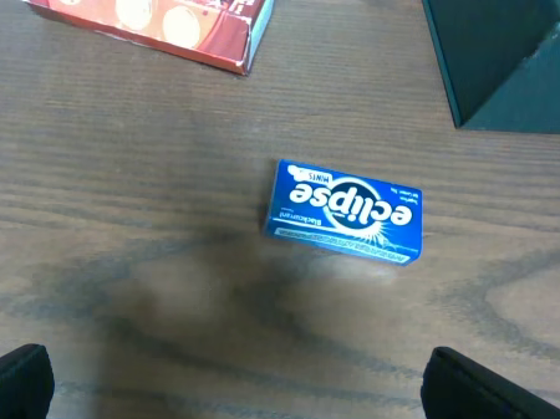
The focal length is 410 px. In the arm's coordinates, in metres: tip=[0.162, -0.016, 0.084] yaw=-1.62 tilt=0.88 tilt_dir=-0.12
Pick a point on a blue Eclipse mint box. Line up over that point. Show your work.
Blue Eclipse mint box: pixel (344, 213)
Going straight down, the gripper lands at: (214, 385)
Error right in the picture ≈ 0.060 m
Error up in the picture ≈ 0.078 m
Picture right, in the arm's axes = (cos(yaw), sin(yaw)) = (cos(-1.62), sin(-1.62)) = (-0.049, -0.999)
Picture up, in the arm's axes = (-sin(yaw), cos(yaw)) = (0.999, -0.049)
Move = error right * picture right + error up * picture up = 0.060 * (-0.049, -0.999) + 0.078 * (0.999, -0.049) = (0.075, -0.064) m
Goal = tip + move = (0.162, -0.016) + (0.075, -0.064) = (0.237, -0.080) m
Length of the move = sqrt(0.075^2 + (-0.064)^2) = 0.099 m
Lined up already (within 0.02 m)? 0.099 >= 0.02, so no
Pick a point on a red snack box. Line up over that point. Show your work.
Red snack box: pixel (169, 23)
Going straight down, the gripper lands at: (214, 385)
Error right in the picture ≈ -0.031 m
Error up in the picture ≈ 0.191 m
Picture right, in the arm's axes = (cos(yaw), sin(yaw)) = (cos(-1.62), sin(-1.62)) = (-0.049, -0.999)
Picture up, in the arm's axes = (-sin(yaw), cos(yaw)) = (0.999, -0.049)
Move = error right * picture right + error up * picture up = -0.031 * (-0.049, -0.999) + 0.191 * (0.999, -0.049) = (0.192, 0.022) m
Goal = tip + move = (0.162, -0.016) + (0.192, 0.022) = (0.354, 0.006) m
Length of the move = sqrt(0.192^2 + 0.022^2) = 0.193 m
Lined up already (within 0.02 m)? 0.193 >= 0.02, so no
